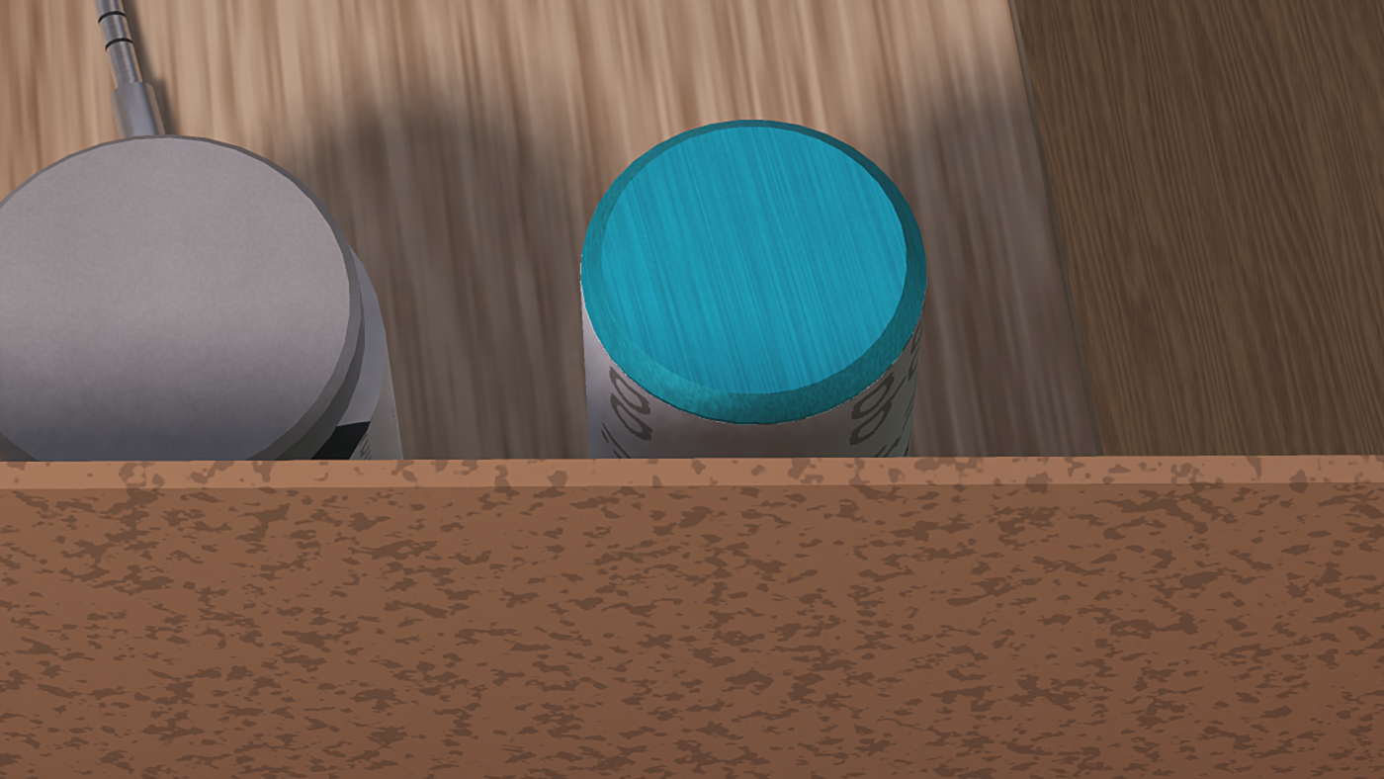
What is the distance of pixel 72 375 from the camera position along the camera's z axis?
774 mm

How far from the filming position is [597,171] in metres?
0.925

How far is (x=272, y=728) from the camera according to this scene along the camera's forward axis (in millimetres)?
733

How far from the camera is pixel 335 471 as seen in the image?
64.6 cm

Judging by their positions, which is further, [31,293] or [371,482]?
[31,293]

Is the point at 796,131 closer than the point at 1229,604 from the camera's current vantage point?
No

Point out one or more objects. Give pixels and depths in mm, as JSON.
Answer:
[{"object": "can", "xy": [751, 301], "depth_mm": 771}]

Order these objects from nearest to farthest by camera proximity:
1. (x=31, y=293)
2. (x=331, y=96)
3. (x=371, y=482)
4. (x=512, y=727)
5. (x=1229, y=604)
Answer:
(x=371, y=482) → (x=1229, y=604) → (x=512, y=727) → (x=31, y=293) → (x=331, y=96)

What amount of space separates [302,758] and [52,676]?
5.6cm

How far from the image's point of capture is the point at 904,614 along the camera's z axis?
689mm

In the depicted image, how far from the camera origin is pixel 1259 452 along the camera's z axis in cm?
167.6

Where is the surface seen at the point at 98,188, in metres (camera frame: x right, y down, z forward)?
(-0.115, -0.039, 0.792)

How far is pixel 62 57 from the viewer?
3.080 feet

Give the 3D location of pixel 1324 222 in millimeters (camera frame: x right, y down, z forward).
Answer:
(267, -70, 1725)

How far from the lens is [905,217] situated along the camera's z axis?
30.75 inches

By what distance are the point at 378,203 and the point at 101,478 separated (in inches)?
11.13

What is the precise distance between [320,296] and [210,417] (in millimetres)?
33

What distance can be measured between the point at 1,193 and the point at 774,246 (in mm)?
226
